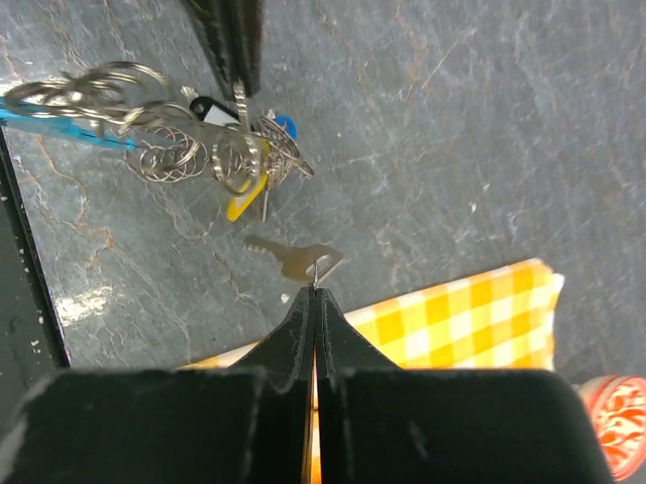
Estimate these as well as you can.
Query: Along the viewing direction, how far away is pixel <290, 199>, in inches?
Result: roughly 11.9 inches
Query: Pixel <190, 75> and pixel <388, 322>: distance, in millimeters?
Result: roughly 243 millimeters
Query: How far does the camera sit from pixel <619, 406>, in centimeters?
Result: roughly 45.5 centimeters
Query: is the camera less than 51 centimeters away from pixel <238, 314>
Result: yes
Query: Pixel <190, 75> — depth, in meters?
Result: roughly 0.265 meters
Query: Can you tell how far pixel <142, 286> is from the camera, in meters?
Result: roughly 0.265 meters
